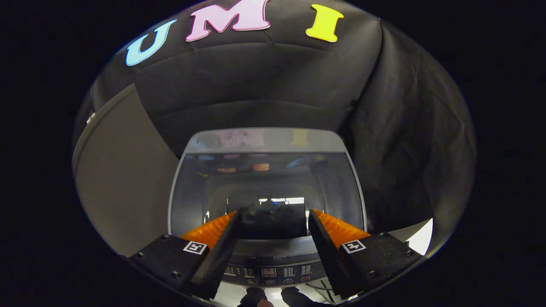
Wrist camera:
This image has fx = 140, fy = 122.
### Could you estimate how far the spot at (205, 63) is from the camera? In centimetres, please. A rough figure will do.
About 39 centimetres.

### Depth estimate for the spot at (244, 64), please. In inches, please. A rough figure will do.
About 17 inches.

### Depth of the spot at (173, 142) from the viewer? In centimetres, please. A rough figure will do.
The spot at (173, 142) sits about 72 centimetres away.

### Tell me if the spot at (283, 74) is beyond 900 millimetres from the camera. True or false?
False.

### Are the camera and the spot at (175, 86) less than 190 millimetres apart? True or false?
False.

